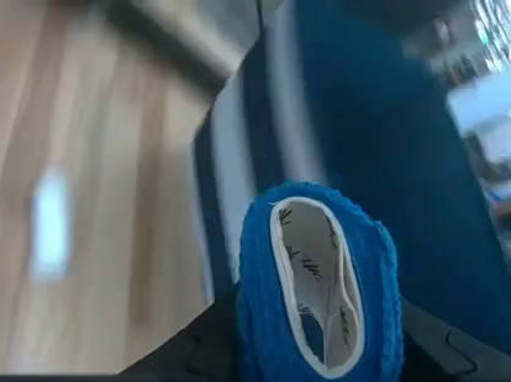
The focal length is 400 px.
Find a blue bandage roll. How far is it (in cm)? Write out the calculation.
Position in the image: (315, 370)
Edge pixels: (237, 313), (399, 313)
Size in the image = 399 − 237 = 162 px
Real size ≈ 3.1 cm
Distance = focal length × real size / size in the image = 400 × 3.1 / 162 = 7.7 cm
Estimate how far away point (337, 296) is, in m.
0.081
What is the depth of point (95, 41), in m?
0.484
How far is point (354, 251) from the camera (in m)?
0.082
